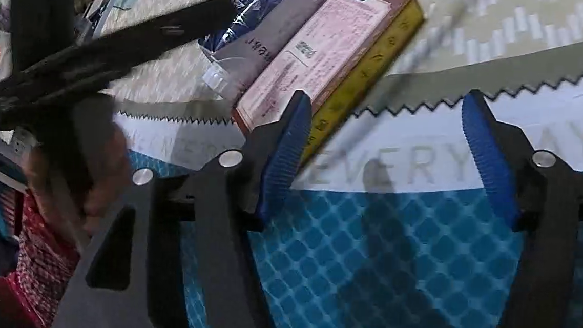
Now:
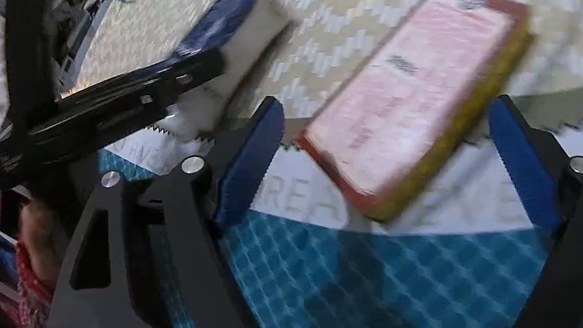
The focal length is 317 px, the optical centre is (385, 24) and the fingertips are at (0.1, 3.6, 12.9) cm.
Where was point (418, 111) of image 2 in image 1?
[308, 86]
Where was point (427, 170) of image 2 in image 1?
[317, 135]
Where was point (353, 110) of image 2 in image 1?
[267, 87]
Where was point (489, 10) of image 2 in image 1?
[376, 0]
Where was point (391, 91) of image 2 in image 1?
[293, 71]
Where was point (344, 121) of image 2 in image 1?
[261, 96]
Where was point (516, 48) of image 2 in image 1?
[400, 32]
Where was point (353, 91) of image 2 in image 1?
[269, 72]
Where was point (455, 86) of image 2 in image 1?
[335, 65]
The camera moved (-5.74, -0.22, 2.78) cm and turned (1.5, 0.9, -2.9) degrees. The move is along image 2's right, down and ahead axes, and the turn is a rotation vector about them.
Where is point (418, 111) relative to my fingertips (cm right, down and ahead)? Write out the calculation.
Match in image 1: (308, 86)
Lens distortion: small
Corrected for the turn = (308, 86) rotated by (-1.5, -0.9, 2.9) degrees = (299, 91)
Parallax in x = 299 - 418 = -119 px
Pixels from centre = 299 - 385 = -86 px
Depth = (focal length * move right - pixels from centre * move ahead) / parallax = (317 * (-5.74) - (-86) * 2.78) / (-119) = (-1819.58 - (-239.08)) / (-119) = -1580.5 / (-119) = 13.3 cm
Right of the camera ≈ 1.5 cm
Down from the camera ≈ 3.8 cm
Offset = (right, down, depth) - fingertips = (1.5, 3.8, 13.3) - (0.1, 3.6, 12.9) = (1.4, 0.2, 0.4) cm
Is that point where the fingertips would close? yes
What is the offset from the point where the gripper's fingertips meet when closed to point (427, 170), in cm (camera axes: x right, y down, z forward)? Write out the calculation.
Match in image 1: (317, 135)
Lens distortion: significant, but it mostly cancels in the depth
Corrected for the turn = (317, 135) rotated by (-1.5, -0.9, 2.9) degrees = (305, 141)
Parallax in x = 305 - 427 = -122 px
Pixels from centre = 305 - 385 = -80 px
Depth = (focal length * move right - pixels from centre * move ahead) / parallax = (317 * (-5.74) - (-80) * 2.78) / (-122) = (-1819.58 - (-222.4)) / (-122) = -1597.18 / (-122) = 13.1 cm
Right of the camera ≈ 1.9 cm
Down from the camera ≈ 6.6 cm
Offset = (right, down, depth) - fingertips = (1.9, 6.6, 13.1) - (0.1, 3.6, 12.9) = (1.8, 3.0, 0.2) cm
Is that point where the fingertips would close? no
